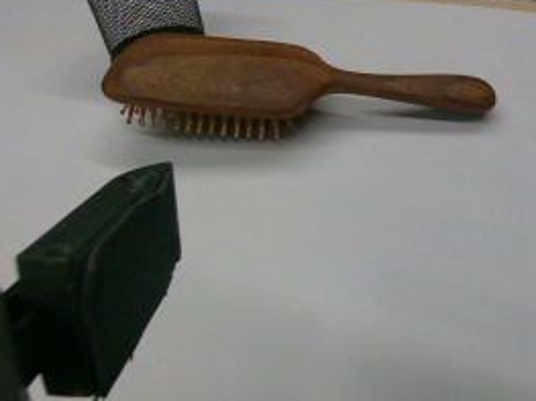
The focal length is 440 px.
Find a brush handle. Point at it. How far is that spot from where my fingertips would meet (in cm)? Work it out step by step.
Where the fingertips would meet: pixel (358, 182), depth ≈ 11.2 cm
Brush handle: pixel (459, 94), depth ≈ 26.7 cm
Ahead = object depth - fingertip depth = 26.7 - 11.2 = 15.5 cm
Right of the fingertips ≈ 7.4 cm
Down from the fingertips ≈ -4.4 cm
Distance = sqrt(ahead^2 + right^2 + down^2) = sqrt(15.5^2 + 7.4^2 + (-4.4)^2) = 17.7 cm
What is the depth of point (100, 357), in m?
0.065
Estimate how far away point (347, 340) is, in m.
0.176
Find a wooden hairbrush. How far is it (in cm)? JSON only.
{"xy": [198, 84], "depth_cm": 25.3}
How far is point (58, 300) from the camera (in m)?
0.061
